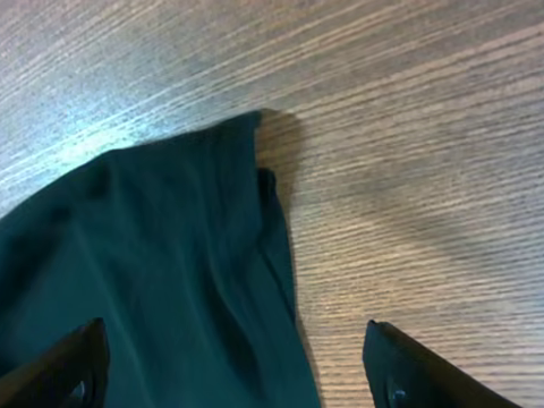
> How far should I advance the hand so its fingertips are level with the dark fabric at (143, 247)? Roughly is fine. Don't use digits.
Ninety-one millimetres.
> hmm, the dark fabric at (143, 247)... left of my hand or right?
Left.
